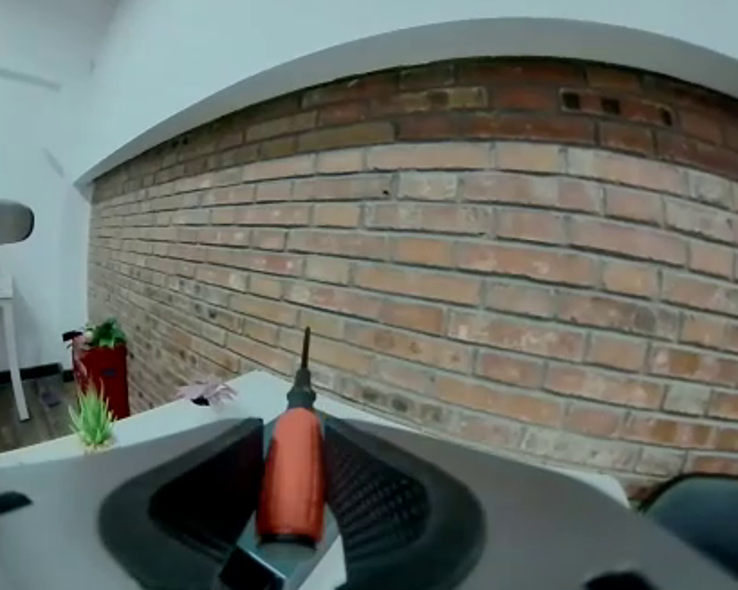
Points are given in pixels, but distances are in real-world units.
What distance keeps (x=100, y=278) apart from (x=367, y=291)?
1586 mm

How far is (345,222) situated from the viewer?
537 millimetres

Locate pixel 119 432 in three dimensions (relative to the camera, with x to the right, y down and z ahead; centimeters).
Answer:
(-35.9, 21.9, 27.6)

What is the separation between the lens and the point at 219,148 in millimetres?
655

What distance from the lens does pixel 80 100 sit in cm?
90.3

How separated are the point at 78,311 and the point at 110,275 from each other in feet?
2.227

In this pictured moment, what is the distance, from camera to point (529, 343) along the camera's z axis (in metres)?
0.439

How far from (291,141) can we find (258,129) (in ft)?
0.423

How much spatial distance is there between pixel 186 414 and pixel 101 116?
152.5cm

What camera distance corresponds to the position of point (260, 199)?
61.0cm

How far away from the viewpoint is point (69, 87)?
2.661ft

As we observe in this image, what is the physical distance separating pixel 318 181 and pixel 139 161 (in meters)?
0.988

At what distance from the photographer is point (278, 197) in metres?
0.589

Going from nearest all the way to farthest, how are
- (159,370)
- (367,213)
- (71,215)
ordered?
(367,213)
(159,370)
(71,215)

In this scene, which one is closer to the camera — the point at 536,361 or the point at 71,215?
the point at 536,361

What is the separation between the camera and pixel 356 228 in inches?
20.98

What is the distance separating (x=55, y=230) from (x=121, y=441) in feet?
6.059

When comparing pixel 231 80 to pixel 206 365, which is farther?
pixel 206 365

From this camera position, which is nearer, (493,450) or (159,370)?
(493,450)

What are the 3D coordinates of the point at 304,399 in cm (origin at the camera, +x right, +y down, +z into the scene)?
(-2.8, 4.8, 11.6)

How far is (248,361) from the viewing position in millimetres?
652

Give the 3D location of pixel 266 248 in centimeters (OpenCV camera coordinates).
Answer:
(-24.2, -11.3, 61.0)

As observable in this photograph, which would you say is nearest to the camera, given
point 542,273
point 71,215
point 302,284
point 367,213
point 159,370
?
point 542,273
